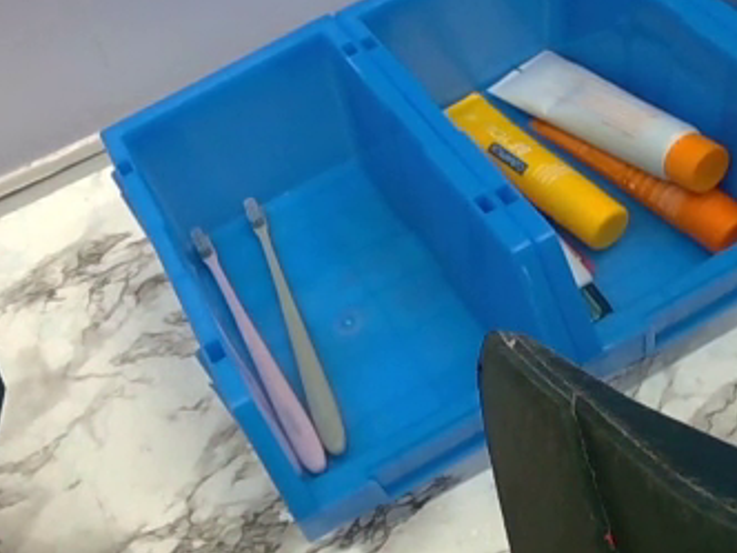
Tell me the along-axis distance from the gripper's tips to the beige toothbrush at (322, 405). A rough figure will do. 16 cm
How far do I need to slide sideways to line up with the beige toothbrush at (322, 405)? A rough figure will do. 3 cm right
